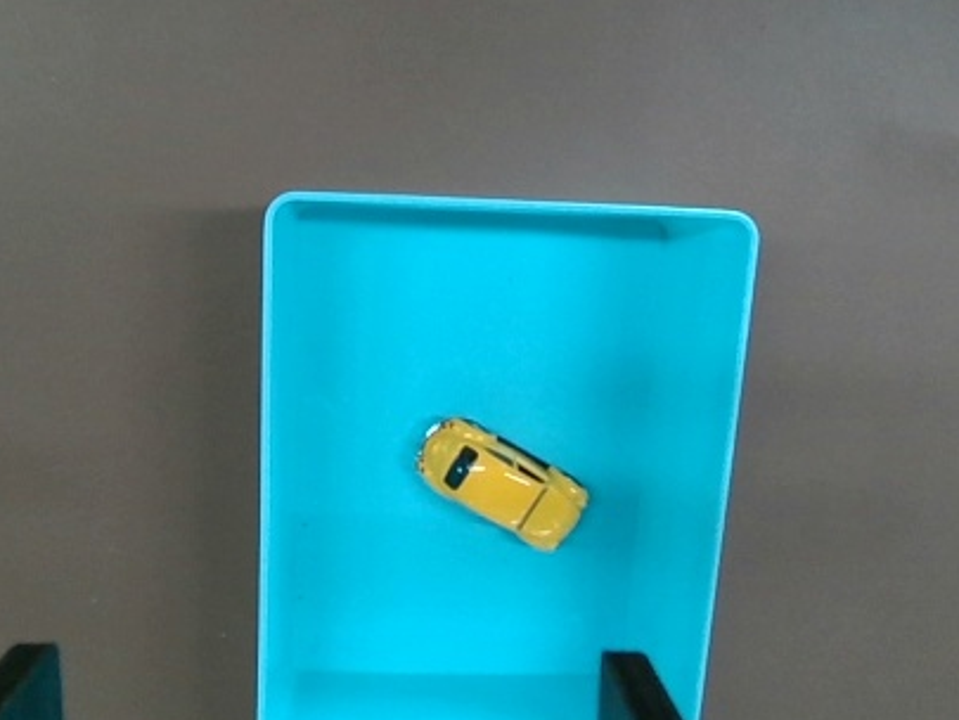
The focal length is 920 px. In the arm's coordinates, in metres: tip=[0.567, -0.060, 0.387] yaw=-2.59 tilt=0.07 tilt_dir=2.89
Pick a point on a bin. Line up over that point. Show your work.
Bin: at (299, 477)
Going straight down, the gripper lands at: (341, 330)
Error right in the image: about -0.029 m
Error up in the image: about -0.091 m
Image right, in the arm's axes = (cos(yaw), sin(yaw)) = (cos(-2.59), sin(-2.59)) = (-0.852, -0.524)
Image up, in the arm's axes = (-sin(yaw), cos(yaw)) = (0.524, -0.852)
Move = error right * image right + error up * image up = -0.029 * (-0.852, -0.524) + (-0.091) * (0.524, -0.852) = (-0.023, 0.093) m
New position = tip + move = (0.567, -0.060) + (-0.023, 0.093) = (0.544, 0.033) m
Length of the move = sqrt((-0.023)^2 + 0.093^2) = 0.096 m
Lined up before the move (within 0.02 m)? 0.096 >= 0.02, so no
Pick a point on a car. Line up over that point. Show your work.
Car: at (507, 481)
Going straight down, the gripper lands at: (341, 330)
Error right in the image: about 0.095 m
Error up in the image: about -0.089 m
Image right, in the arm's axes = (cos(yaw), sin(yaw)) = (cos(-2.59), sin(-2.59)) = (-0.852, -0.524)
Image up, in the arm's axes = (-sin(yaw), cos(yaw)) = (0.524, -0.852)
Move = error right * image right + error up * image up = 0.095 * (-0.852, -0.524) + (-0.089) * (0.524, -0.852) = (-0.128, 0.026) m
New position = tip + move = (0.567, -0.060) + (-0.128, 0.026) = (0.439, -0.034) m
Length of the move = sqrt((-0.128)^2 + 0.026^2) = 0.131 m
Lined up before the move (within 0.02 m)? 0.131 >= 0.02, so no
